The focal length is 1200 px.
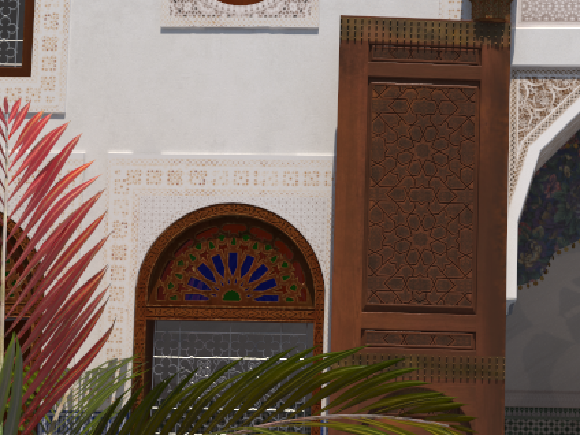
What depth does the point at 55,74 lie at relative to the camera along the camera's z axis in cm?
435

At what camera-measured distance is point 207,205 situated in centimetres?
417

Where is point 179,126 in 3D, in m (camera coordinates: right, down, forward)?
(-0.37, -0.30, 4.25)

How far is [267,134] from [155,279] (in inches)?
24.7

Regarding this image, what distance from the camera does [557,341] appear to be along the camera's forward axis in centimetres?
617

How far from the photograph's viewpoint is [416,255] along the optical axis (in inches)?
155

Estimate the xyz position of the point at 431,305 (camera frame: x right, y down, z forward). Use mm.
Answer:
(464, 288, 3907)

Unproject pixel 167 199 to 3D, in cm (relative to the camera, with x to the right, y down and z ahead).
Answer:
(-41, -6, 419)

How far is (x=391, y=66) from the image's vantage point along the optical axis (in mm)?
4093

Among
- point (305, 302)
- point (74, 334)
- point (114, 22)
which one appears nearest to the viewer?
point (74, 334)

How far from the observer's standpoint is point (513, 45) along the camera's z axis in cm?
414

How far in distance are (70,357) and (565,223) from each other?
1.94 metres

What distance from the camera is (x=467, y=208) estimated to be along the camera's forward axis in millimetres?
3977

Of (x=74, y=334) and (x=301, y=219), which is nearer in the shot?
(x=74, y=334)

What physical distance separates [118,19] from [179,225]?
763mm

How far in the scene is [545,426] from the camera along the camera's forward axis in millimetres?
6077

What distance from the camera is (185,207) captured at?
418 cm

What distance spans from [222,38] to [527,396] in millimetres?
2792

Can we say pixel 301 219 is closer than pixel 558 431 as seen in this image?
Yes

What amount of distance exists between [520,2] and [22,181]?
5.89 ft

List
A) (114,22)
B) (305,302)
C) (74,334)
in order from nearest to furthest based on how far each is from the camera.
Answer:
1. (74,334)
2. (305,302)
3. (114,22)

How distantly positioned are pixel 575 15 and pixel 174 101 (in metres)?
1.40
